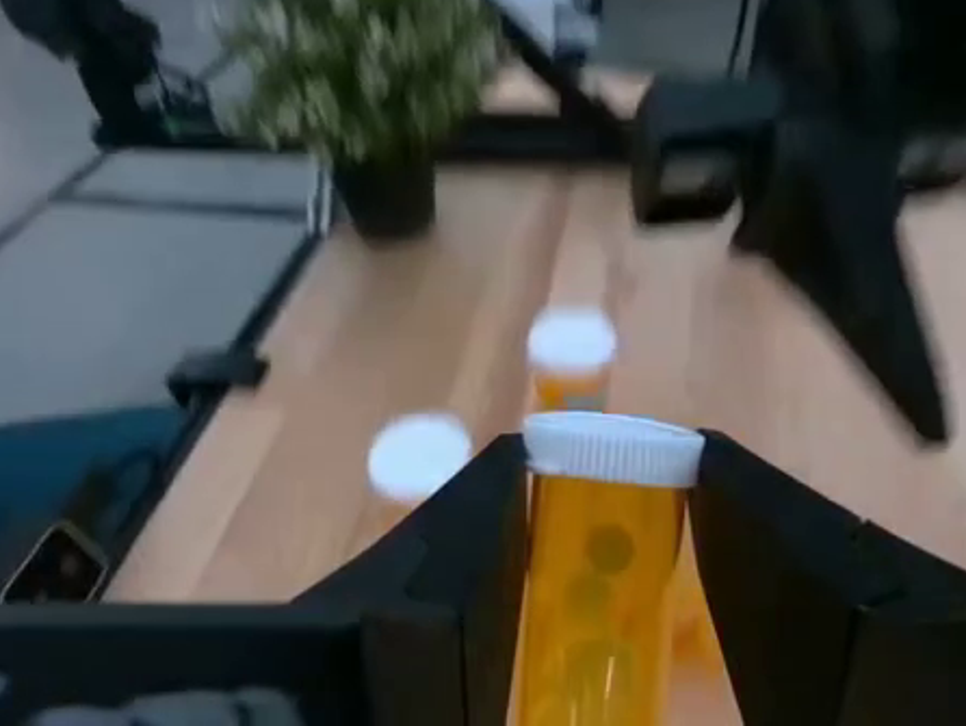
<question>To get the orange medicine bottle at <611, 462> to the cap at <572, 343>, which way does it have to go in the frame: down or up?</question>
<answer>up</answer>
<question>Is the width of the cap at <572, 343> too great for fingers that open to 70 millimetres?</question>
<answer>No.</answer>
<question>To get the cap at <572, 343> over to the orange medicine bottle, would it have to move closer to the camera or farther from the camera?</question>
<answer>closer</answer>
